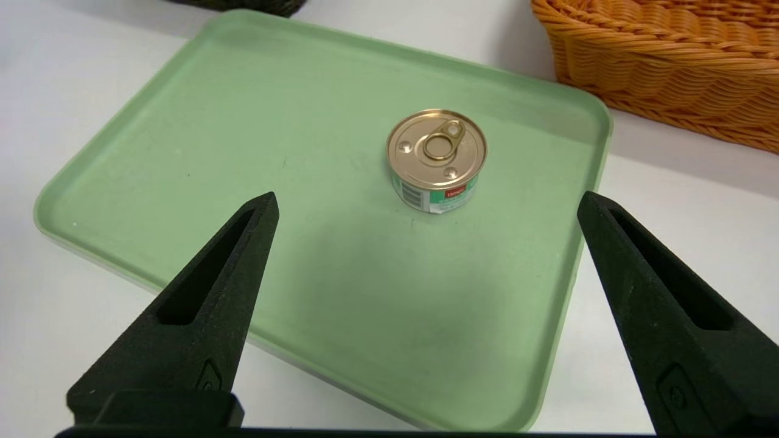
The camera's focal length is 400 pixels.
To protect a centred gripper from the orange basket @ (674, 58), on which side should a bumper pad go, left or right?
right
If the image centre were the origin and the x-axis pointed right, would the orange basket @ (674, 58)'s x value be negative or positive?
positive
